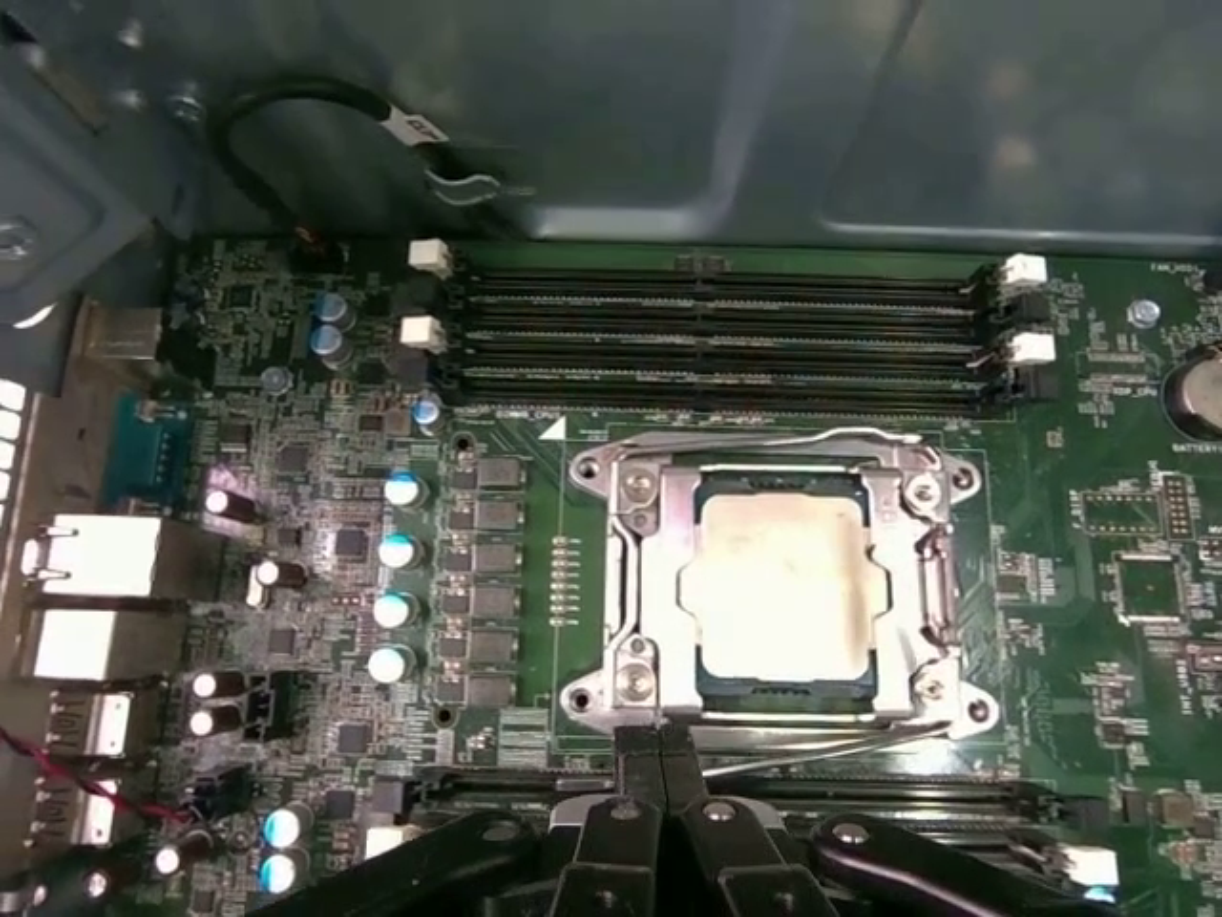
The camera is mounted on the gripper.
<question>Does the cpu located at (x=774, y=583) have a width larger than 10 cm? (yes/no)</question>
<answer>no</answer>
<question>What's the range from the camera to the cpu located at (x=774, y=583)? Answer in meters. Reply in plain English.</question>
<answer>The range from the camera to the cpu located at (x=774, y=583) is 0.177 m.</answer>
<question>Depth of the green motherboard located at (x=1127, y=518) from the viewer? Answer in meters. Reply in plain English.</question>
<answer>The green motherboard located at (x=1127, y=518) lies at roughly 0.189 m from the camera.</answer>
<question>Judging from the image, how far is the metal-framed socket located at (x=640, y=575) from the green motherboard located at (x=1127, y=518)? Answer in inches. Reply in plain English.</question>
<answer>The metal-framed socket located at (x=640, y=575) and the green motherboard located at (x=1127, y=518) are 4.9 in apart.</answer>
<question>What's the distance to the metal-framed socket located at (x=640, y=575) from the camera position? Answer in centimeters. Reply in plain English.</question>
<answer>The range from the camera to the metal-framed socket located at (x=640, y=575) is 18.0 cm.</answer>
